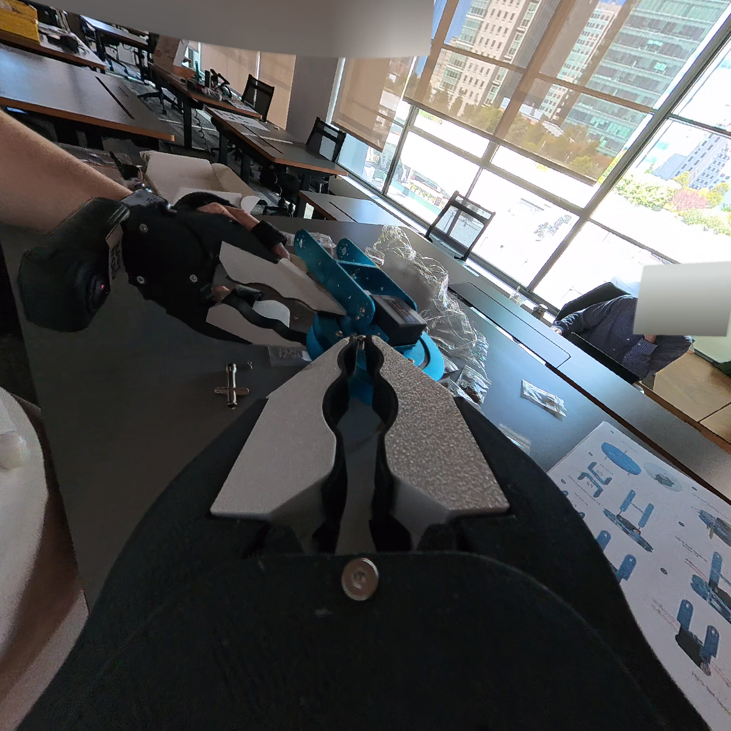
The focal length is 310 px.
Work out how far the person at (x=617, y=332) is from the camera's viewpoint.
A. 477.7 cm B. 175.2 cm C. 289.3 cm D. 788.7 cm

B. 175.2 cm

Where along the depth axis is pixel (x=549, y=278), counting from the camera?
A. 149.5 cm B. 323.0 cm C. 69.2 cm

B. 323.0 cm

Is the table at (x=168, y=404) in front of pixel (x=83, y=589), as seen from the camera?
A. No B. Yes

A. No

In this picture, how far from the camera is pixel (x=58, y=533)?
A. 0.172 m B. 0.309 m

A. 0.172 m

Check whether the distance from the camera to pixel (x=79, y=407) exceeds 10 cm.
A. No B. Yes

B. Yes

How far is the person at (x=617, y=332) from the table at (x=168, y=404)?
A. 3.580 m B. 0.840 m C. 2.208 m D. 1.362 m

C. 2.208 m

